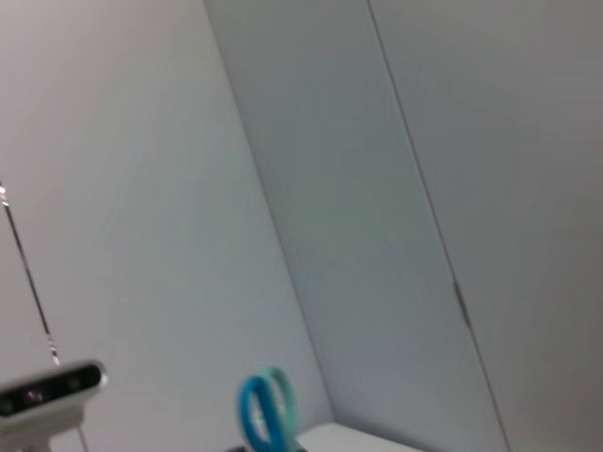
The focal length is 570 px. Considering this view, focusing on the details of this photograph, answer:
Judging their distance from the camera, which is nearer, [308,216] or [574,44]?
[574,44]

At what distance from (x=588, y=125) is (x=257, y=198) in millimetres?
584

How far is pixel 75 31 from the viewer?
811 mm

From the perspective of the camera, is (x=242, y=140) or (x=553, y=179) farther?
(x=242, y=140)

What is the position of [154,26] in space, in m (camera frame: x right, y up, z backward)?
(-0.232, 0.303, -0.870)

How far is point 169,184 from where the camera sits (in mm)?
855

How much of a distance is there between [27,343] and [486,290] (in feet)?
1.888

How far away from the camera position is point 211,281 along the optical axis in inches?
34.35

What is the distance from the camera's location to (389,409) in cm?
79.1

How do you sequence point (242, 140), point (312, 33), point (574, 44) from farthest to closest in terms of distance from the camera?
1. point (242, 140)
2. point (312, 33)
3. point (574, 44)

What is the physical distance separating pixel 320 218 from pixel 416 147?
246 mm

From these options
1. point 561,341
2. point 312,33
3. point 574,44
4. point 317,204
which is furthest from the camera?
point 317,204

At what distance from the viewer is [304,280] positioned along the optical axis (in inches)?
35.26

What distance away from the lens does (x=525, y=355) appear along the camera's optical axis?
21.10 inches

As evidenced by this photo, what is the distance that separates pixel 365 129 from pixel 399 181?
0.245 feet

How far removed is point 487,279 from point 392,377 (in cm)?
26.4

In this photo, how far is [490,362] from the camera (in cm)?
58.1

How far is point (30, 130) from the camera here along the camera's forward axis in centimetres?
77.0

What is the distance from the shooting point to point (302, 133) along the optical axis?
0.766m

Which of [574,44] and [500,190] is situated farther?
[500,190]

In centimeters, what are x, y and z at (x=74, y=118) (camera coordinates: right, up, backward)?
(-32.3, 15.1, -79.8)

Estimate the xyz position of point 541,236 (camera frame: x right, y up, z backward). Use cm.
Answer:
(19.5, -0.8, -48.0)

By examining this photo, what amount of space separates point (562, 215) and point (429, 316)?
0.230 metres
